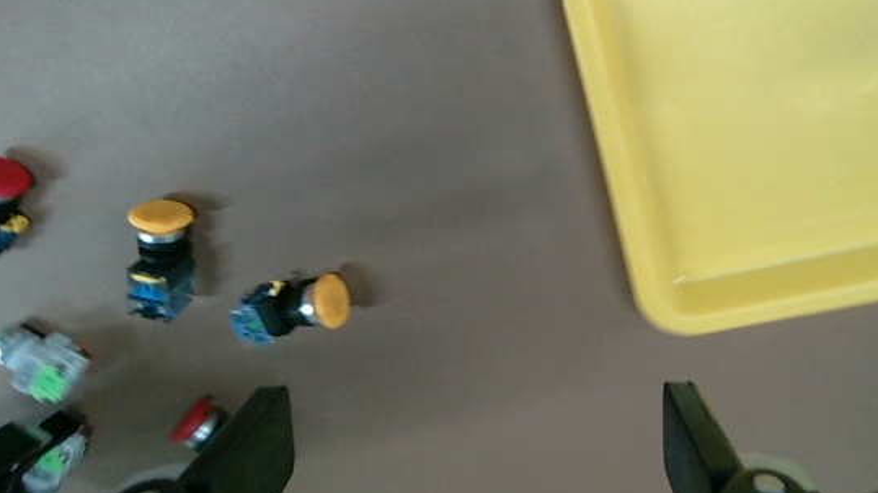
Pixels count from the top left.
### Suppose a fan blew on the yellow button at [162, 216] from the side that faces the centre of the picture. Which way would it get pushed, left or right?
Left

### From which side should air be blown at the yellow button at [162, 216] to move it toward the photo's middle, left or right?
Left

